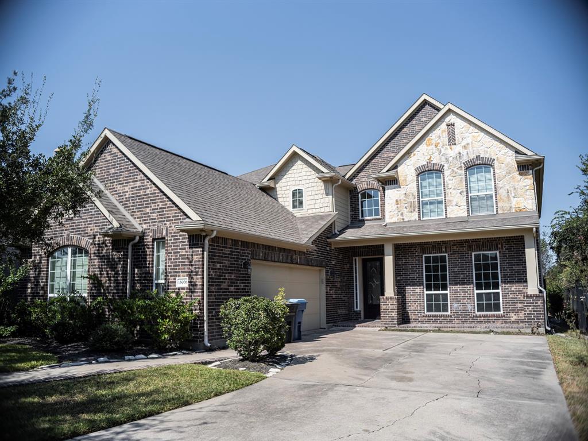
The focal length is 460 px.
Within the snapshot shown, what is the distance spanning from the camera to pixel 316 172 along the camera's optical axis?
1948cm

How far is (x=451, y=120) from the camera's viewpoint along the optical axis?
17641 mm

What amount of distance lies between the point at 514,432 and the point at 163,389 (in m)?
5.11

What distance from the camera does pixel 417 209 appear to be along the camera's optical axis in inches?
703

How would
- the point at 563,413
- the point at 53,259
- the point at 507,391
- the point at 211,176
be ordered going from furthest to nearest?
the point at 211,176, the point at 53,259, the point at 507,391, the point at 563,413

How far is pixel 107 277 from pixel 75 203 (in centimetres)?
272

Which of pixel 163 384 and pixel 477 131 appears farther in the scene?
pixel 477 131

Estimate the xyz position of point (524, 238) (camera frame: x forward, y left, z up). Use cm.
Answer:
(1562, -784, -62)

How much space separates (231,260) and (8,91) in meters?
6.47

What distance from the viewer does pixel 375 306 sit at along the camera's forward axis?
1944cm

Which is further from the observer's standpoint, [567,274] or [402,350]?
[567,274]

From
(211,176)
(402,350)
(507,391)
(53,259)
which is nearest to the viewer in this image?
(507,391)

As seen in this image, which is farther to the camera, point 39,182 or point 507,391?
point 39,182

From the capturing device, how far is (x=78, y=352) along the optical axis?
1080 cm

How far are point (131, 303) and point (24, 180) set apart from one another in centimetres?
385

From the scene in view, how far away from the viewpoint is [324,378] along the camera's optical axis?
8.42 metres

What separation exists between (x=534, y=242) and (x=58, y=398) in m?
14.7

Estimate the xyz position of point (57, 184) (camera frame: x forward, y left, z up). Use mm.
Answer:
(10656, 5483, 846)

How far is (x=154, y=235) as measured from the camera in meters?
12.8

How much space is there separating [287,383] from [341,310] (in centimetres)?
1056

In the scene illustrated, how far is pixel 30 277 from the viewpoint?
14.6m

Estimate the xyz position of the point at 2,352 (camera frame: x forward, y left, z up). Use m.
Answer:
(10.61, 6.73, -3.04)

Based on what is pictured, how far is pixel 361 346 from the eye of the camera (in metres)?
12.2
